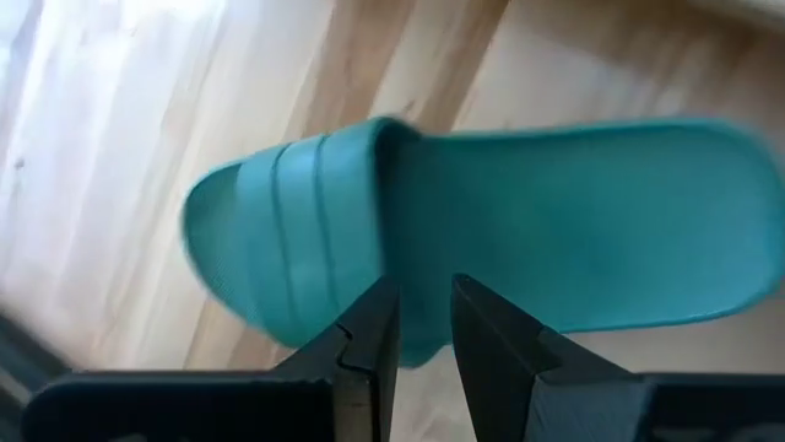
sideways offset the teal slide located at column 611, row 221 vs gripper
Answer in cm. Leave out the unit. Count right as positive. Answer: +7.7
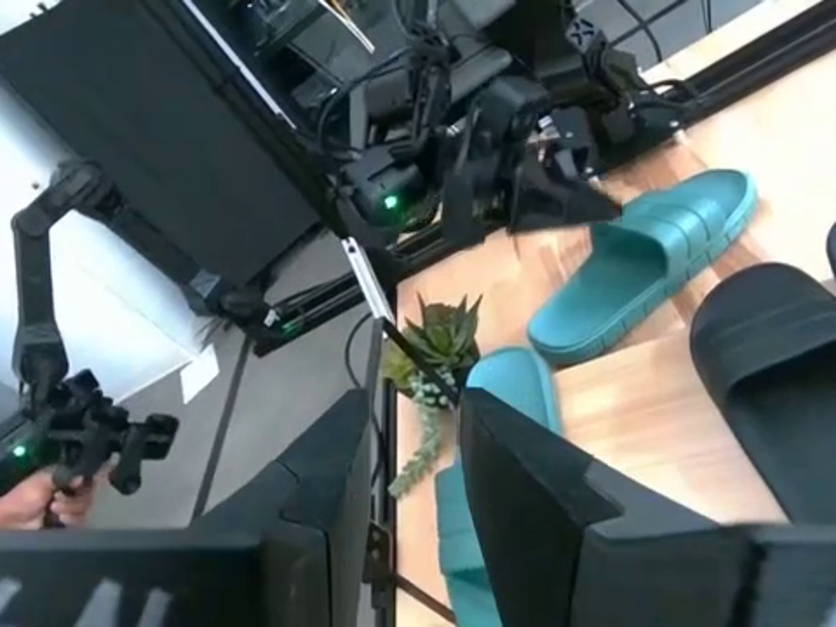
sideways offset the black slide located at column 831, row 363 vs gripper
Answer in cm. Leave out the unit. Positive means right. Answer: +27.2
